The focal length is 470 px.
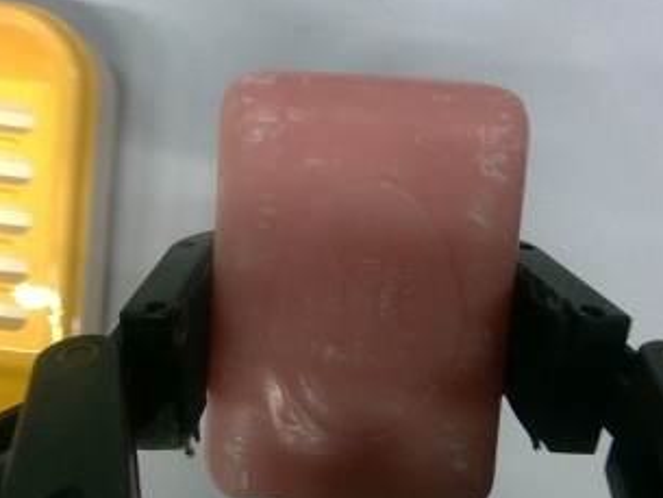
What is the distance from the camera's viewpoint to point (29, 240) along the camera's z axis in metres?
0.157

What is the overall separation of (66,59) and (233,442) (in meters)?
0.116

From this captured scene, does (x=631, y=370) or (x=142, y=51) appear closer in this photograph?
(x=631, y=370)

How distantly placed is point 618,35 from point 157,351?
201 mm

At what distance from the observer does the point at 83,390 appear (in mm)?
57

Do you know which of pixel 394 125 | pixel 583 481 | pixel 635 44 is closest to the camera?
pixel 394 125

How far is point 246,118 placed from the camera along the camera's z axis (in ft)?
0.218

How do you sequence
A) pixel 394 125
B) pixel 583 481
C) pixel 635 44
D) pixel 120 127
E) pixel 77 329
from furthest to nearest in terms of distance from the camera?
pixel 583 481
pixel 635 44
pixel 120 127
pixel 77 329
pixel 394 125

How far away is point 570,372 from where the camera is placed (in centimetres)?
6.9

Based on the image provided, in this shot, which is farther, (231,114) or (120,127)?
(120,127)

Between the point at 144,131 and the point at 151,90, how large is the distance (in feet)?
0.048

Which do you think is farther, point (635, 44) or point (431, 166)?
point (635, 44)

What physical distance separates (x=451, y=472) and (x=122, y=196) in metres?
0.145

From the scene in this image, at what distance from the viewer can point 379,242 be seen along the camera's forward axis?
0.068 metres

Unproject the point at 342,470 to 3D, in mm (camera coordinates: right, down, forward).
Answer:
(2, 34, 72)

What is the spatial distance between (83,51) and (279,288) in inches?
4.27

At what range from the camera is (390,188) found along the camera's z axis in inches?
2.65

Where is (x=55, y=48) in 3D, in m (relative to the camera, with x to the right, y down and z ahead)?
(-0.077, -0.056, 0.126)

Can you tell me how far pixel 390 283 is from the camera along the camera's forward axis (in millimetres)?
68

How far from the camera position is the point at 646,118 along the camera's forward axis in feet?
0.625

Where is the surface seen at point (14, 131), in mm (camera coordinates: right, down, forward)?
(-107, -40, 151)

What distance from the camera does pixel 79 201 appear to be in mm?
136

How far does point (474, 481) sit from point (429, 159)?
0.051 metres
